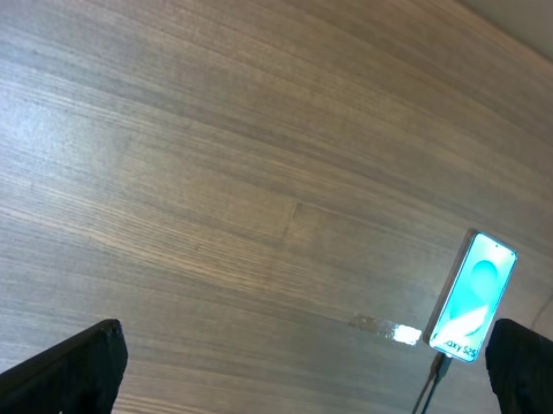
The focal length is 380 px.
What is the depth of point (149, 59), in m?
0.336
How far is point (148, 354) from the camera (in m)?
0.342
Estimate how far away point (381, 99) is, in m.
0.405
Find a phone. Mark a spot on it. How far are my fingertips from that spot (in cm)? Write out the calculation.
Where the fingertips would meet: at (305, 340), depth ≈ 9.5 cm
Phone: at (486, 263), depth ≈ 44.4 cm
Forward = object depth - fingertip depth = 44.4 - 9.5 = 34.9 cm
Right of the fingertips ≈ 21.2 cm
Down from the fingertips ≈ 3.3 cm
Distance = sqrt(forward^2 + right^2 + down^2) = sqrt(34.9^2 + 21.2^2 + 3.3^2) = 41.0 cm
